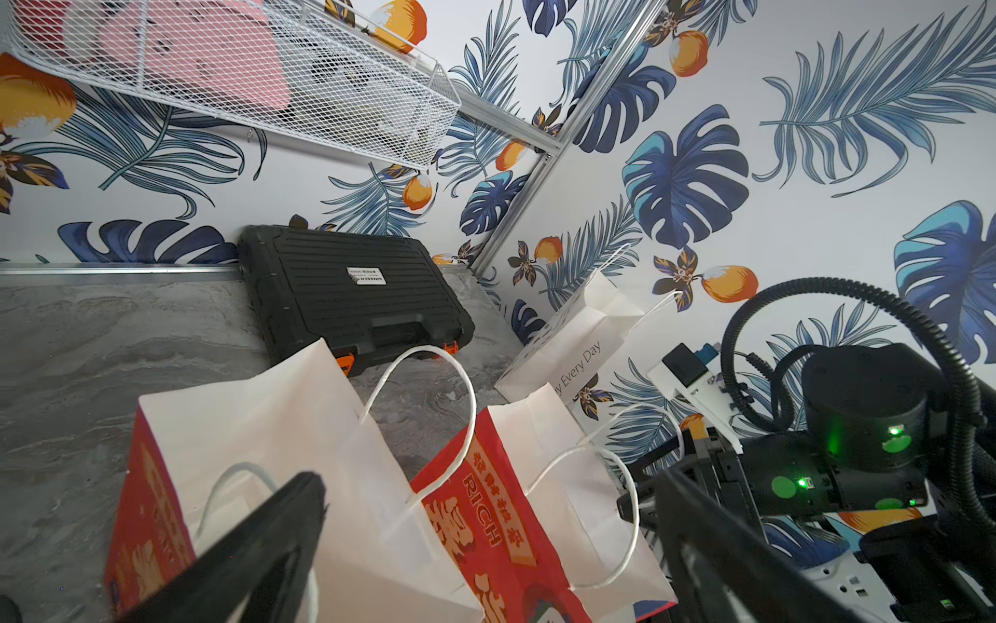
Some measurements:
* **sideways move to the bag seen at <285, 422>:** 7 inches to the left
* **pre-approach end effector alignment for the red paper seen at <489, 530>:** 0 inches to the left; 9 inches down
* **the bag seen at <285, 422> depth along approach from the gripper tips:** 6 inches
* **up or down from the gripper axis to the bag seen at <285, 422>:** down
